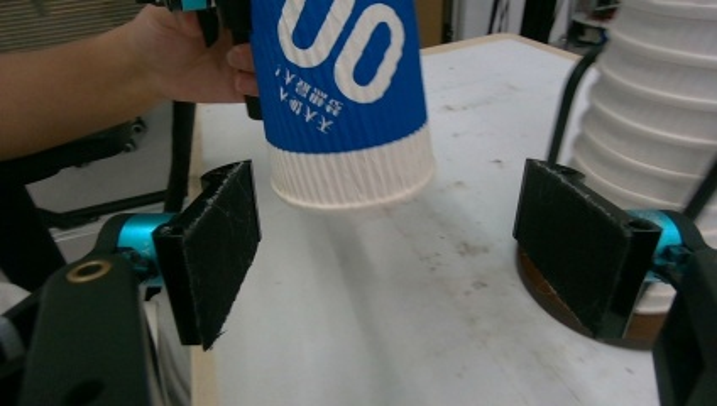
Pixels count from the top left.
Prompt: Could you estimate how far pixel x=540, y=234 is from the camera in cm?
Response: Approximately 9.9 cm

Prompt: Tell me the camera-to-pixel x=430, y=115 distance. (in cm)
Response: Approximately 41.3 cm

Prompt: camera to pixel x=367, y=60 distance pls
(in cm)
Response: Approximately 11.7 cm

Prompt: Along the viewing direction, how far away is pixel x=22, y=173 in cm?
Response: Approximately 34.5 cm

